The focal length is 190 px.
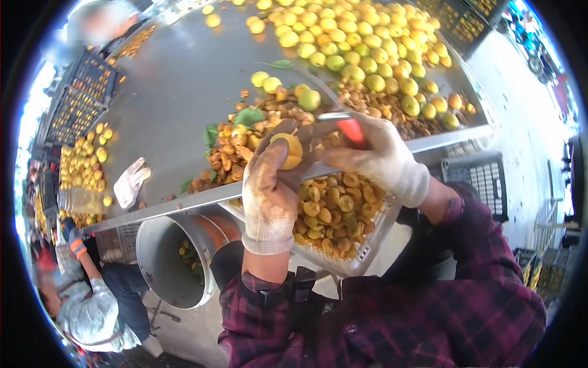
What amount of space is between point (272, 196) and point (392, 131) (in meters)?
0.15

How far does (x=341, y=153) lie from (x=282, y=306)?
22.6 centimetres

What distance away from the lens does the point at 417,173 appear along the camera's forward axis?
0.635 feet

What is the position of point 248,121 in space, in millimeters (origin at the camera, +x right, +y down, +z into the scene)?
(-107, -120, 360)

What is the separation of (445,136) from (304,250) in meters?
0.47

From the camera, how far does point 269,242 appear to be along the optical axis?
206 millimetres

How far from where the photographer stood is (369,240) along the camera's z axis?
553mm

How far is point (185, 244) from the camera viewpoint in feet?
2.16

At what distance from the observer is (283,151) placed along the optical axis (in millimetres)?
208

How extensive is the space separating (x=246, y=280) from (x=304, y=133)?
8.49 inches

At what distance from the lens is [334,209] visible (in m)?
0.56

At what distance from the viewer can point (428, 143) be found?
0.33 meters

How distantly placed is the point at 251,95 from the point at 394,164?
1.235 feet

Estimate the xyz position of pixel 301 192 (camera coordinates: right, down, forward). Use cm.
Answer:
(0.2, 3.3, 54.3)

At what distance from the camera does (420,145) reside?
329 mm

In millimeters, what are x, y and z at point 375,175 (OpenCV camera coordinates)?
(81, -6, 192)

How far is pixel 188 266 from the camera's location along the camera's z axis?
24.17 inches
